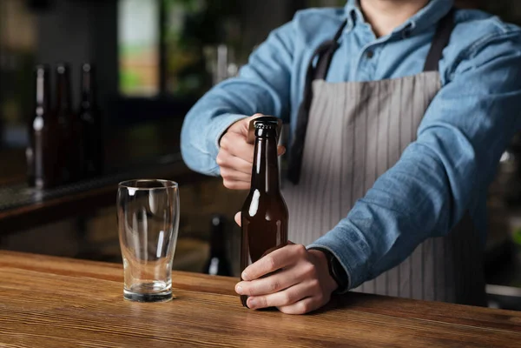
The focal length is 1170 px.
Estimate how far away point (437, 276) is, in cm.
185.3
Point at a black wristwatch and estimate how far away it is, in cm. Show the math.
Location: (335, 271)
Opposite edges: (323, 248), (346, 290)
Apparent span = sqrt((346 - 323)^2 + (290 - 248)^2) = 48 px
Physical span ≈ 6.0 cm
Depth = focal length * physical span / apparent span = 1170 * 6.0 / 48 = 146.2 cm
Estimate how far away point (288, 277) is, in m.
1.409
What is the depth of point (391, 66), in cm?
188.2
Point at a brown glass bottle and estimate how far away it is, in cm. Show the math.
Location: (263, 200)
Opposite edges: (246, 306), (270, 117)
Apparent span = sqrt((270 - 246)^2 + (306 - 117)^2) = 191 px
Physical span ≈ 23.3 cm
Depth = focal length * physical span / apparent span = 1170 * 23.3 / 191 = 142.7 cm
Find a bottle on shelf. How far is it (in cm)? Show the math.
Location: (42, 135)
Opposite edges: (42, 65), (42, 188)
Apparent span = 188 - 65 = 123 px
Physical span ≈ 22.4 cm
Depth = focal length * physical span / apparent span = 1170 * 22.4 / 123 = 213.1 cm
